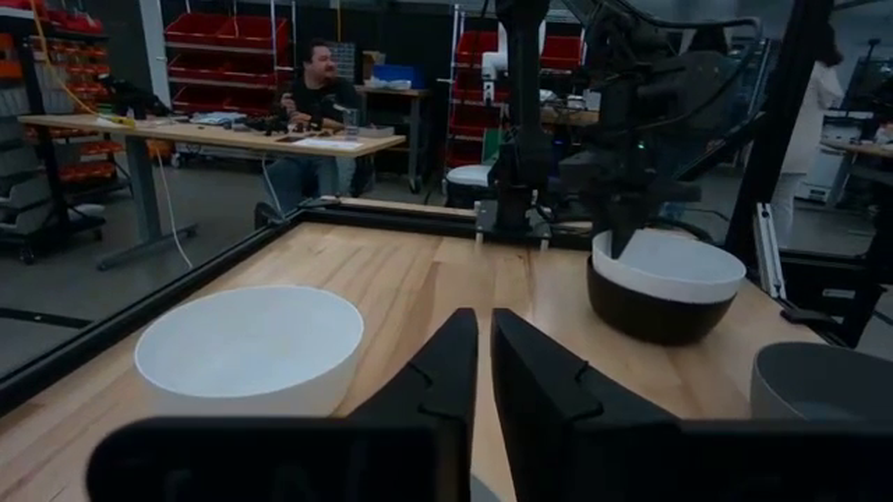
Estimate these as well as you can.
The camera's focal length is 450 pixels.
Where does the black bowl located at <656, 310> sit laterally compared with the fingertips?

201 mm to the right

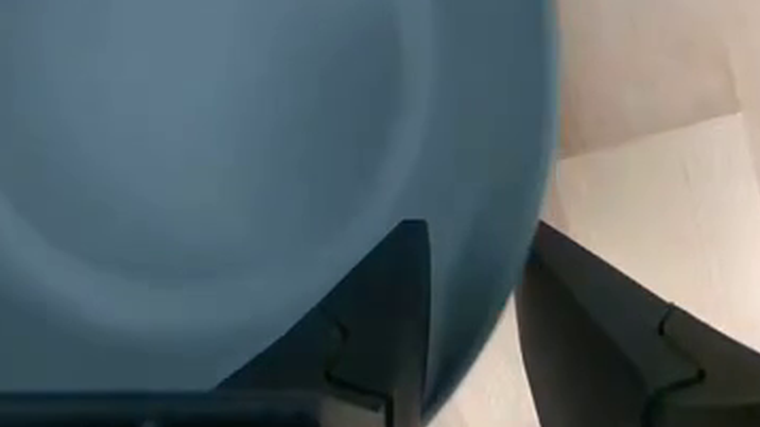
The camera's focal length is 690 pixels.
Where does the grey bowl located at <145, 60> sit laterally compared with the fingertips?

69 mm to the left

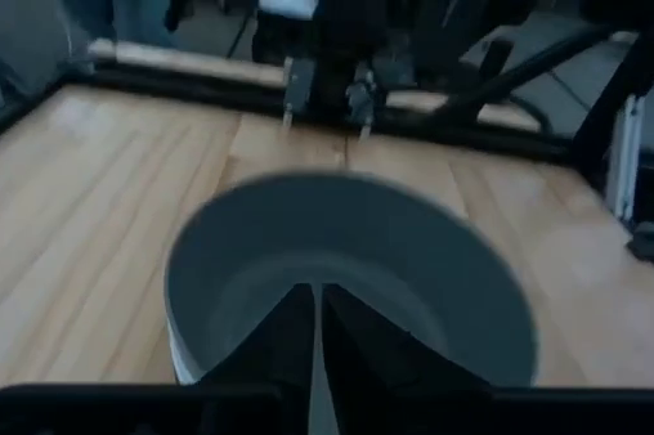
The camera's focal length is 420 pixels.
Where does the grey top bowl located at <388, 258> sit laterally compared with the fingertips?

50 mm to the right

